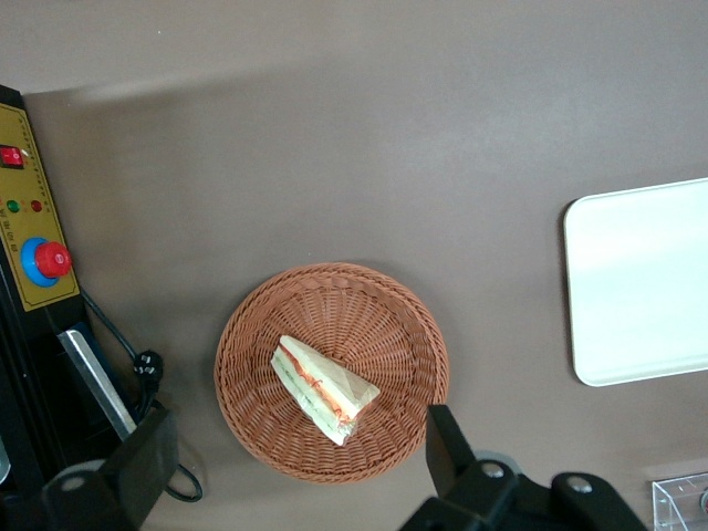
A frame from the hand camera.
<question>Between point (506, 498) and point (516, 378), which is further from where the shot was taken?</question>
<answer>point (516, 378)</answer>
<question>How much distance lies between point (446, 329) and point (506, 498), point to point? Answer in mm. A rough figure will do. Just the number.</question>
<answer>500</answer>
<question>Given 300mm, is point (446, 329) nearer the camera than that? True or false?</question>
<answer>false</answer>
